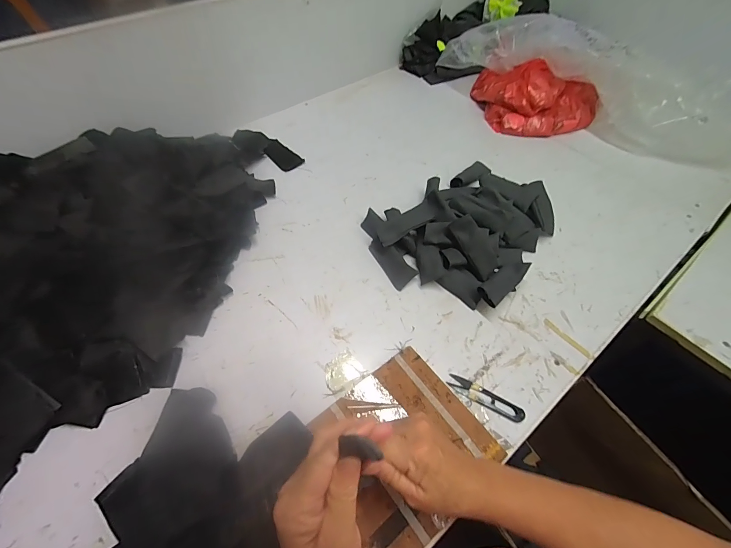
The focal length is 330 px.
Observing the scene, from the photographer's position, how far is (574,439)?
876 millimetres

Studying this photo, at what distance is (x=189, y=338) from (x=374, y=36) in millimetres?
893

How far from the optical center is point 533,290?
1.794 ft

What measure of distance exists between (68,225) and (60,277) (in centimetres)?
11.0

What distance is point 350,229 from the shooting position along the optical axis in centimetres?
62.5

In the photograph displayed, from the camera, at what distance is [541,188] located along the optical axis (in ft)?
2.022

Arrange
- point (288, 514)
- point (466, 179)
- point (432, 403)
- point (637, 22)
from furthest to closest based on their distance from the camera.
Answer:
point (637, 22), point (466, 179), point (432, 403), point (288, 514)

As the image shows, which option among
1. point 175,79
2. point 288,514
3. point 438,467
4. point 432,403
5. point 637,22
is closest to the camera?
point 288,514

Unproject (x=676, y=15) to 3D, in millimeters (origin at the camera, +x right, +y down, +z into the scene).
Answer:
(926, -768, 984)

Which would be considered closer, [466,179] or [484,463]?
[484,463]

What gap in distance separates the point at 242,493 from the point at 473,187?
62.5cm

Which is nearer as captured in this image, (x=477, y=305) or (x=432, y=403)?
(x=432, y=403)

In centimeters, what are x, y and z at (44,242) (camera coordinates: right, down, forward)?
(-48.9, -4.8, 50.4)

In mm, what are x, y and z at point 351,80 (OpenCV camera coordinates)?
(-41, -552, 945)

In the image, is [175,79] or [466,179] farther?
[175,79]

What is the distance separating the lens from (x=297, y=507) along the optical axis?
0.205m

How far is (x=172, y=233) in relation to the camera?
529 mm

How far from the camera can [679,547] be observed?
9.76 inches

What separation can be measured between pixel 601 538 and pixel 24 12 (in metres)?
1.571

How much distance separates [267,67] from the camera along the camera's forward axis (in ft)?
2.659

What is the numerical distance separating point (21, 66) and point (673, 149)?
4.292ft

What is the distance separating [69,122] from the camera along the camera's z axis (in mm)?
657

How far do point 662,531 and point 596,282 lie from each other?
15.13 inches
